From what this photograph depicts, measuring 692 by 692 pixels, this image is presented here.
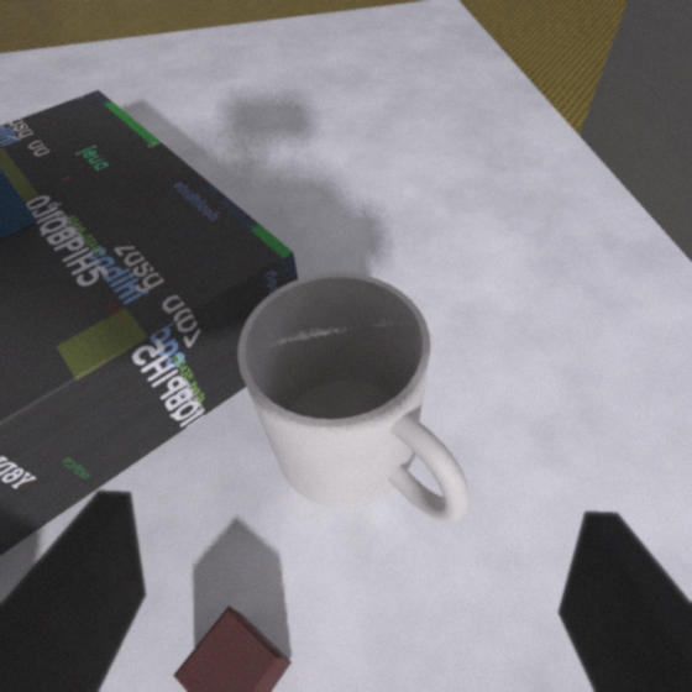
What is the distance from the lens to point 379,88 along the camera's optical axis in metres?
0.494

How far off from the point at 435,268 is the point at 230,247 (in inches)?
5.99

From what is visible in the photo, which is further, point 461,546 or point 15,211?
point 15,211

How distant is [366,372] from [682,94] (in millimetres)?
655

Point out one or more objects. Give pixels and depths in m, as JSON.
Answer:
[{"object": "box", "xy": [113, 304], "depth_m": 0.220}, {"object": "block", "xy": [232, 659], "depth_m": 0.176}, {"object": "mug", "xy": [341, 373], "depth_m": 0.270}]

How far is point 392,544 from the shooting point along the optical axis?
0.735 feet

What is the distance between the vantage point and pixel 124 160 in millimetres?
294

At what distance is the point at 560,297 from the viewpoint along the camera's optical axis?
12.22 inches

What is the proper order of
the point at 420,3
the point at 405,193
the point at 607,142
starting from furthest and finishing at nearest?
the point at 607,142 → the point at 420,3 → the point at 405,193

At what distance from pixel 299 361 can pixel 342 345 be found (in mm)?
24

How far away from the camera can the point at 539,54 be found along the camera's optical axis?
7.671 ft

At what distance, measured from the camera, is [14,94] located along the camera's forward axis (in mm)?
528

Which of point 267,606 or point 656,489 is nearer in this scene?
point 267,606

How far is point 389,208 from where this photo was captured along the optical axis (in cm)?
37.5

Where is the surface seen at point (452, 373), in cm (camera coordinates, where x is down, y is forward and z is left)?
(1.6, 27.9, -6.3)

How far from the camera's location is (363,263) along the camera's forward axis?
0.339m

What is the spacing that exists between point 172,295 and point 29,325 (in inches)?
2.54

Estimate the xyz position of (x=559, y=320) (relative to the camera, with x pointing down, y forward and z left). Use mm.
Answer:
(-16, 299, -134)
